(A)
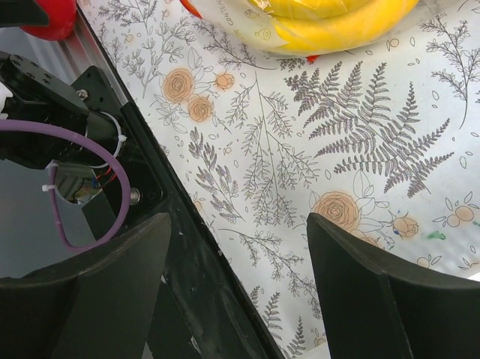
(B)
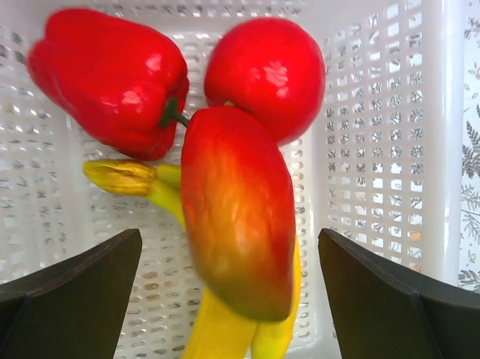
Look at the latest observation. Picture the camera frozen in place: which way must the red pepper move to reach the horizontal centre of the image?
right
